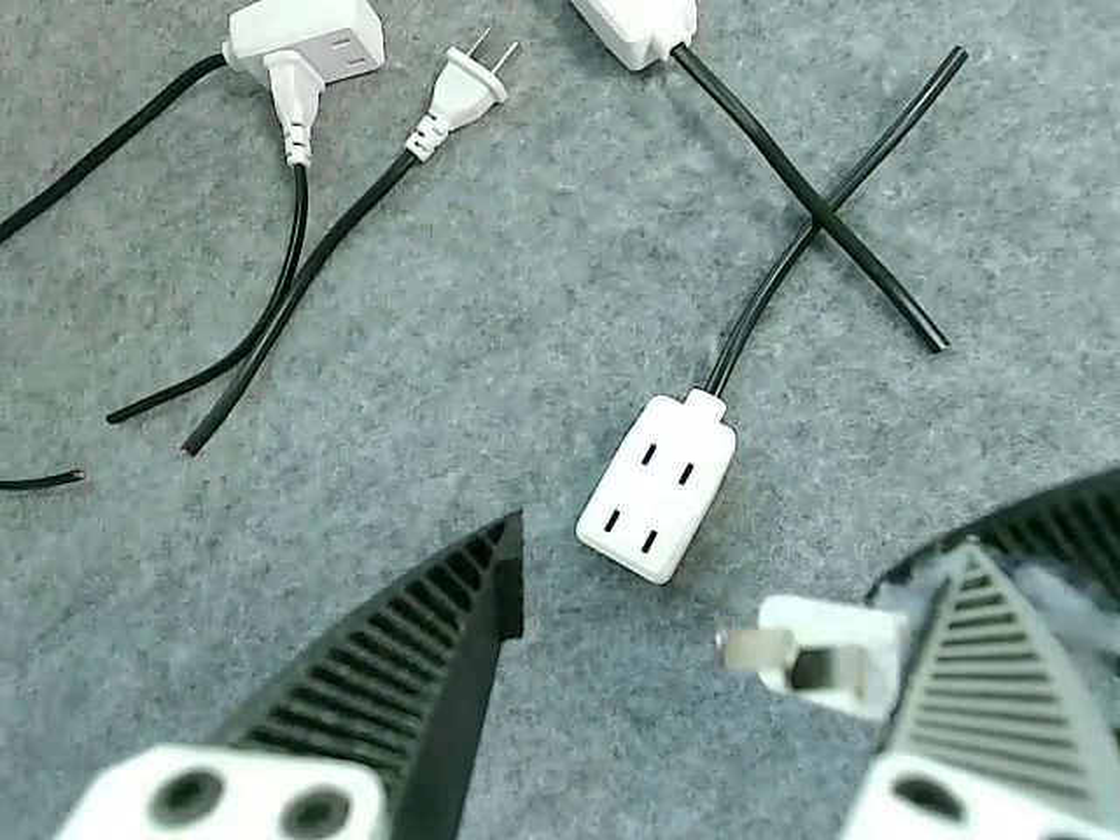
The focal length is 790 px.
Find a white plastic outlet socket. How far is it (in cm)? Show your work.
Pixel: (336, 35)
Edges: (226, 43), (382, 43)
Span in pixels = 382 − 226 = 156 px
Physical span ≈ 5.4 cm
Distance = focal length × physical span / span in pixels = 790 × 5.4 / 156 = 27.3 cm
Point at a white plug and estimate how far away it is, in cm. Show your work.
Pixel: (468, 88)
Edges: (436, 86), (489, 110)
Span in pixels = √((489 − 436)² + (110 − 86)²) = 58 px
Physical span ≈ 2.0 cm
Distance = focal length × physical span / span in pixels = 790 × 2.0 / 58 = 27.2 cm
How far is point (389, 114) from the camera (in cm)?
29.0
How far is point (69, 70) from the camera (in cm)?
33.2
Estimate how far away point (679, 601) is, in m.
0.23
